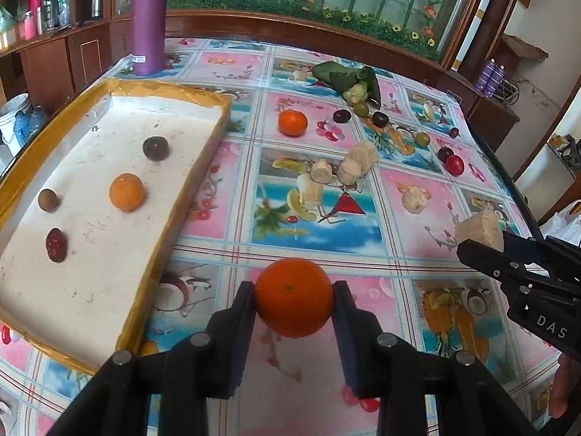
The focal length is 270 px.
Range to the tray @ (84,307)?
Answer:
14.4 cm
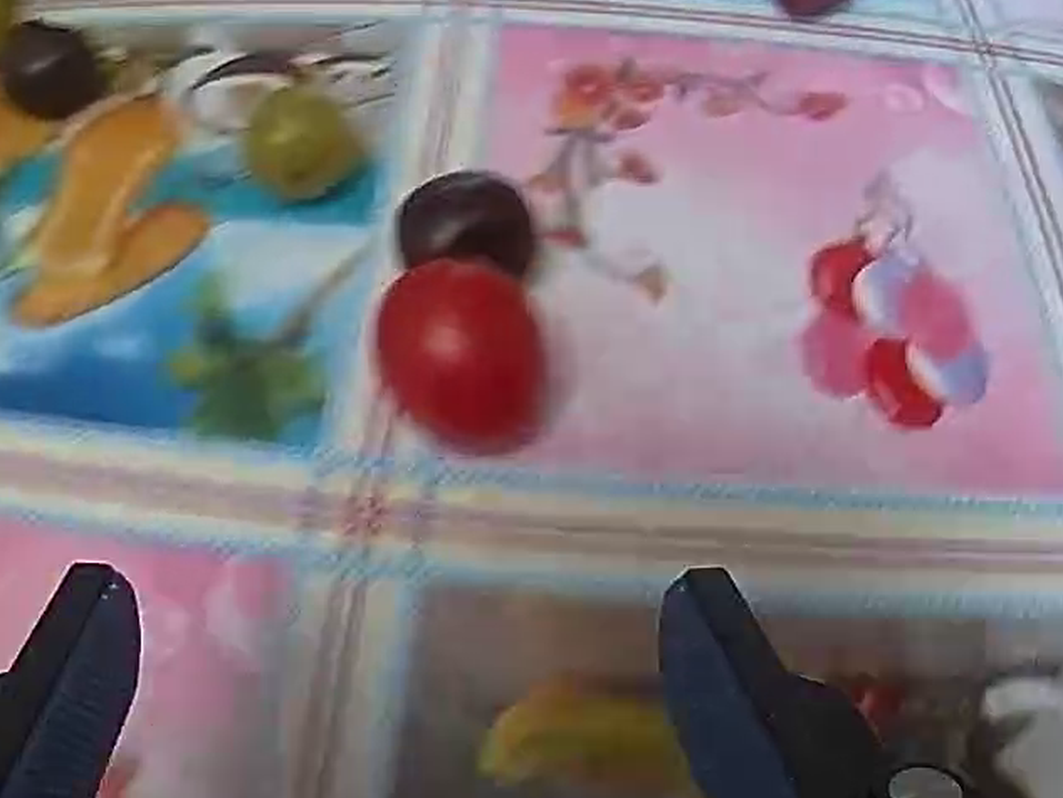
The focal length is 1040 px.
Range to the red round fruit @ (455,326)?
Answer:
16.7 cm
